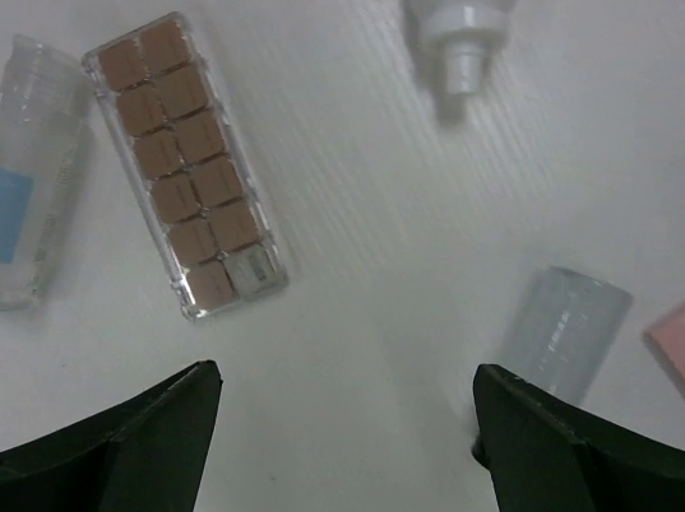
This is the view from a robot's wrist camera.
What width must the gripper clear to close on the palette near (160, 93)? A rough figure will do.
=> 6 cm
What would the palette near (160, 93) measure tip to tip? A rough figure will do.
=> 13 cm
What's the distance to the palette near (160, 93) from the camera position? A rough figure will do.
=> 22 cm
